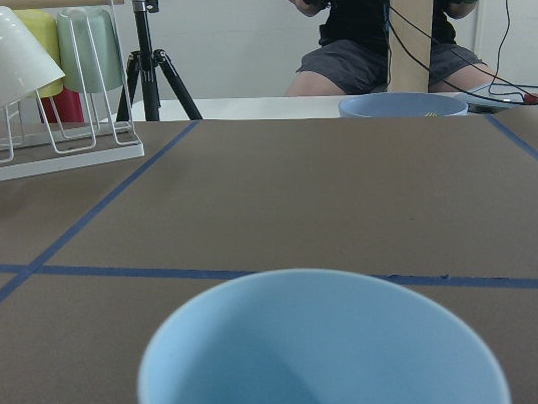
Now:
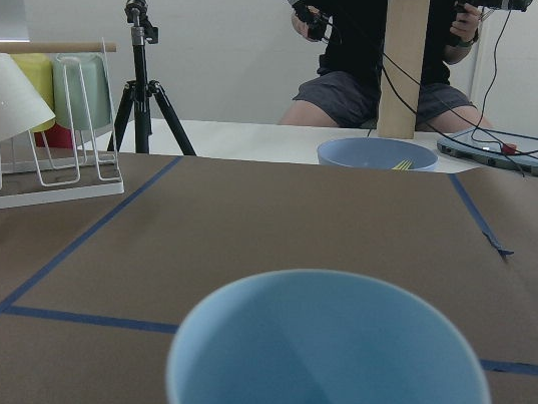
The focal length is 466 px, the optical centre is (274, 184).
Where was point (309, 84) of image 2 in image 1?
[312, 55]
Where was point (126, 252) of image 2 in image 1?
[160, 207]
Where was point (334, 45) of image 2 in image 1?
[334, 13]
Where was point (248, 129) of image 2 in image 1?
[255, 103]
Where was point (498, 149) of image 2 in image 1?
[520, 100]
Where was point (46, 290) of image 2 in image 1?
[79, 248]
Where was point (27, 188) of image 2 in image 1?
[41, 157]
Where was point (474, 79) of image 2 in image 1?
[476, 44]
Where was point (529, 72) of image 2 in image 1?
[531, 31]
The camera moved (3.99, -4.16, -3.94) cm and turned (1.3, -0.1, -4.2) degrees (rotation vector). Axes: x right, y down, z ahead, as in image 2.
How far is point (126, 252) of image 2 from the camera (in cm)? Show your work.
Match in image 1: (160, 207)
Lens distortion: small
With the camera's turn undone = (160, 207) rotated by (-1.3, 0.1, 4.2) degrees = (159, 209)
Parallax in y = 209 - 252 = -43 px
Pixels from centre = 209 - 184 = 25 px
Depth = (focal length * move down - pixels from centre * move ahead) / parallax = (466 * (-4.16) - 25 * (-3.94)) / (-43) = (-1938.56 - (-98.5)) / (-43) = -1840.06 / (-43) = 42.8 cm
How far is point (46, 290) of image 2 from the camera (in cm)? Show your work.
Match in image 1: (79, 248)
Lens distortion: small
With the camera's turn undone = (79, 248) rotated by (-1.3, 0.1, 4.2) degrees = (75, 244)
Parallax in y = 244 - 290 = -46 px
Pixels from centre = 244 - 184 = 60 px
Depth = (focal length * move down - pixels from centre * move ahead) / parallax = (466 * (-4.16) - 60 * (-3.94)) / (-46) = (-1938.56 - (-236.4)) / (-46) = -1702.16 / (-46) = 37.0 cm
